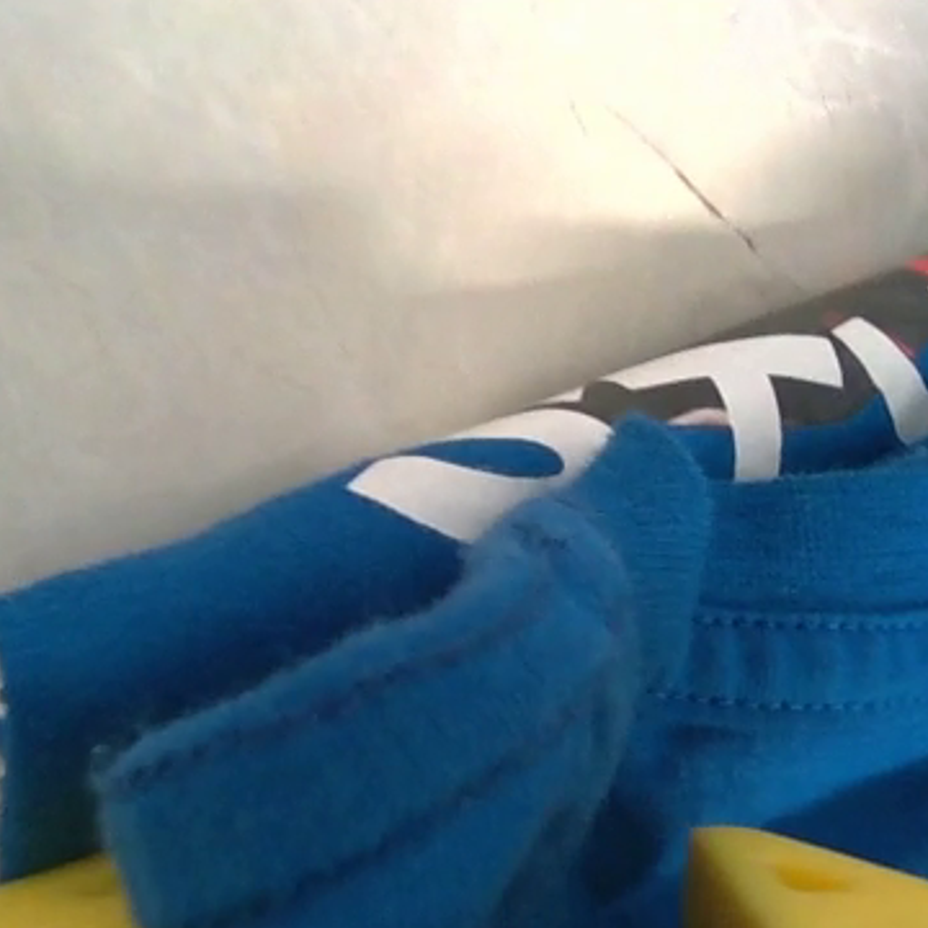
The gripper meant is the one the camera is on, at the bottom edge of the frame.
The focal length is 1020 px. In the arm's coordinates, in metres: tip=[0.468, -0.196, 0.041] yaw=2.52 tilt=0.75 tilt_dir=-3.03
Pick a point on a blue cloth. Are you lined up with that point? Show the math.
Blue cloth: pixel (400, 857)
Spot straight below the gripper: (455, 883)
Offset right in the picture ≈ -0.020 m
Offset up in the picture ≈ 0.013 m
Picture right, in the arm's axes = (cos(yaw), sin(yaw)) = (cos(2.52), sin(2.52)) = (-0.813, 0.582)
Picture up, in the arm's axes = (-sin(yaw), cos(yaw)) = (-0.582, -0.813)
Move = offset right × picture right + offset up × picture up = -0.020 × (-0.813, 0.582) + 0.013 × (-0.582, -0.813) = (0.009, -0.022) m
Goal = tip + move = (0.468, -0.196) + (0.009, -0.022) = (0.477, -0.218) m
Distance to move = √(0.009² + (-0.022)²) = 0.024 m
Lined up (within 0.02 m)? 0.024 ≥ 0.02, so no
